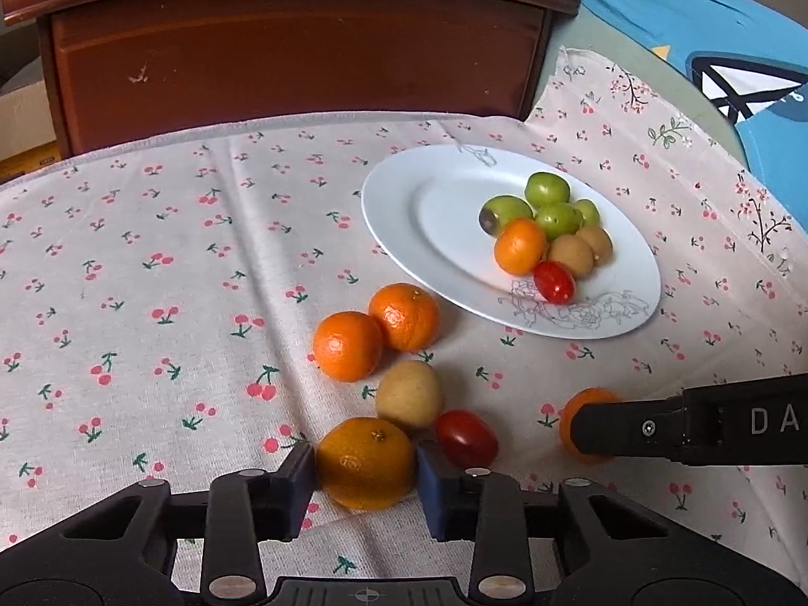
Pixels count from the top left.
The bright orange at pixel [349, 343] is roughly 2.9 cm across.
The bright orange at pixel [349, 343] lies at roughly 18.2 cm from the camera.
The vector from the white plate at pixel [424, 198] to the bright orange at pixel [349, 343] has a length of 15.4 cm.
